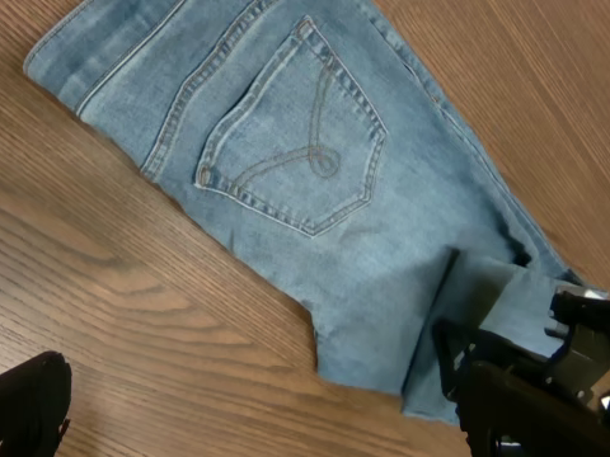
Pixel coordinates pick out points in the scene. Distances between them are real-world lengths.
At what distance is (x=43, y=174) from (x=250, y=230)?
0.494 ft

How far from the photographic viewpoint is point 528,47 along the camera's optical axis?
42.3 cm

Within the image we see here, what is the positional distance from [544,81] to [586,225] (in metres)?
0.184

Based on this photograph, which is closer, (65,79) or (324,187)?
(65,79)

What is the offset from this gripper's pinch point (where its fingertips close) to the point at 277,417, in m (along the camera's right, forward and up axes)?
(-0.016, 0.275, -0.136)

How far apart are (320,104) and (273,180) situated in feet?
0.234

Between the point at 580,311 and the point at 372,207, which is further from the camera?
the point at 372,207

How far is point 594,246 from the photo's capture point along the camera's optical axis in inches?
20.63

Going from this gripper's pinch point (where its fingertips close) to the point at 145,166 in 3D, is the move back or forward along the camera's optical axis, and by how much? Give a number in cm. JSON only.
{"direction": "forward", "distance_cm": 18.9}

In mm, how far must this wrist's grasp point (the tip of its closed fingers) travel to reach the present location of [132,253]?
229

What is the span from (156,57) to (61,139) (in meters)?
0.085

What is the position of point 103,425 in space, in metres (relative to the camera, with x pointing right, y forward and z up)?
(-0.155, 0.303, -0.152)

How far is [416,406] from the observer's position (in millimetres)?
423

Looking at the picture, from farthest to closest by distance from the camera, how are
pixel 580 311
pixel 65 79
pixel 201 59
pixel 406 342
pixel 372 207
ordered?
1. pixel 406 342
2. pixel 372 207
3. pixel 580 311
4. pixel 201 59
5. pixel 65 79

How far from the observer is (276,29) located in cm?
30.9

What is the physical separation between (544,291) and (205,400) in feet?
1.067

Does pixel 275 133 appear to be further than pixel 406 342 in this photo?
No

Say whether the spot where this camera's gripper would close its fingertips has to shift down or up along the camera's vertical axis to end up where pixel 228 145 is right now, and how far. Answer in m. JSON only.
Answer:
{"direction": "up", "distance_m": 0.097}

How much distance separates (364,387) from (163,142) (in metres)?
0.293

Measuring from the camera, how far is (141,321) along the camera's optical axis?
0.302 m

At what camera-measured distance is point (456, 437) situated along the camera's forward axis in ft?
1.571

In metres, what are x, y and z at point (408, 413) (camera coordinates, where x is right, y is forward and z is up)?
(0.104, 0.429, -0.189)

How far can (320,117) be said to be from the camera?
331 mm

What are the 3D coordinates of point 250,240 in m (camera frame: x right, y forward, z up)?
(-0.044, 0.327, -0.010)

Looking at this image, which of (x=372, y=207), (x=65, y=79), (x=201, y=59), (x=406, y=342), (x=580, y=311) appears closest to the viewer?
(x=65, y=79)

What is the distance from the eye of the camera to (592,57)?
18.30 inches

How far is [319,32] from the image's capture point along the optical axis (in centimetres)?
32.1
